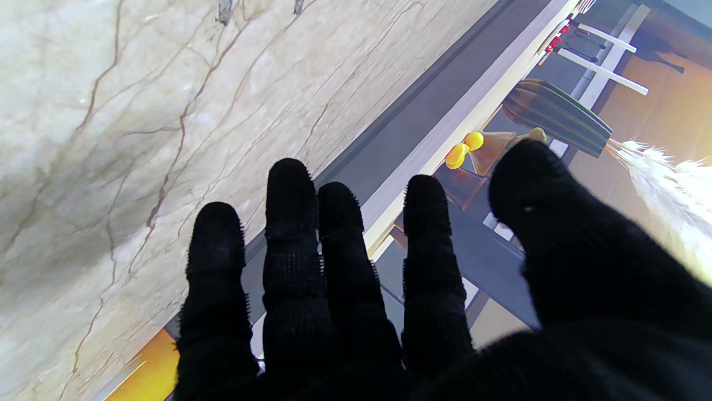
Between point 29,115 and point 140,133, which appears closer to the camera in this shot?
point 29,115

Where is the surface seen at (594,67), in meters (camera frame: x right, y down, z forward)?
(0.493, -0.274, 0.619)

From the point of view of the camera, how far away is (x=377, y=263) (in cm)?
42.5

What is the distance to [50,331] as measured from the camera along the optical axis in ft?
0.67

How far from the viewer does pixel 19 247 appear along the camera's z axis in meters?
0.14

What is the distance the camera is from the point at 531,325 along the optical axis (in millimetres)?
385

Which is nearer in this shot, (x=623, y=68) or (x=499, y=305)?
(x=499, y=305)

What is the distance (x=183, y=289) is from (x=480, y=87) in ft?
1.91

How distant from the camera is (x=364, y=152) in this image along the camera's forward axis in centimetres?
50.1

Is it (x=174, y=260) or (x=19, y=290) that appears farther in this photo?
(x=174, y=260)

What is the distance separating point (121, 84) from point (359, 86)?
272 mm

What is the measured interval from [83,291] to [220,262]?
0.585 feet

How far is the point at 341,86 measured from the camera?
0.32 m

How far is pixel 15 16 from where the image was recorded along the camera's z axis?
9.0 centimetres

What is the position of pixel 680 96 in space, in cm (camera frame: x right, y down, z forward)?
(65.3, -21.1, 59.8)

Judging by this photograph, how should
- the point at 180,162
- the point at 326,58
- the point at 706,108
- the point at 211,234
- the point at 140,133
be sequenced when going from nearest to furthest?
the point at 211,234
the point at 140,133
the point at 180,162
the point at 326,58
the point at 706,108

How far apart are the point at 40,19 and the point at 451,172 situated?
0.47 meters

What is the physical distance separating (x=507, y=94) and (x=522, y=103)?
0.03m

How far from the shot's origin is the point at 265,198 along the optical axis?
14.41 inches

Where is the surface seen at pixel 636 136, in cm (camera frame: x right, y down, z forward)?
(51.4, -11.7, 54.8)

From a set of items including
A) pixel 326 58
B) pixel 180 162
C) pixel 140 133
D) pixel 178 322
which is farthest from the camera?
pixel 178 322

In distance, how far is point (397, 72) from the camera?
0.46 m

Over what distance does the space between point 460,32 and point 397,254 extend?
0.48 m
